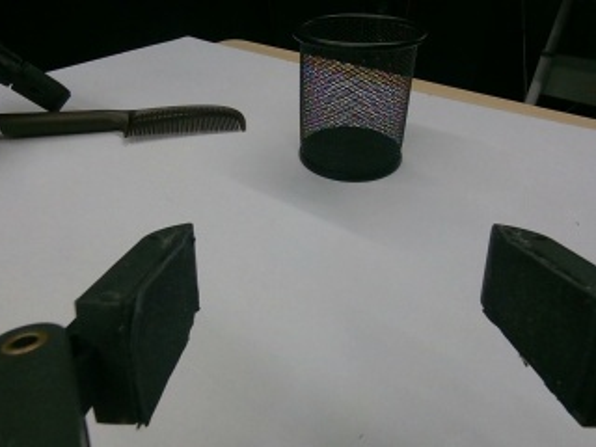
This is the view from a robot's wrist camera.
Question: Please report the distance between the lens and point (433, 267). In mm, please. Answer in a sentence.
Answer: It's 231 mm away.

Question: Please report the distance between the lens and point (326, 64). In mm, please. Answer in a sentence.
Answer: It's 255 mm away.

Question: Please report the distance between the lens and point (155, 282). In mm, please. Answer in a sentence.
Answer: It's 73 mm away.

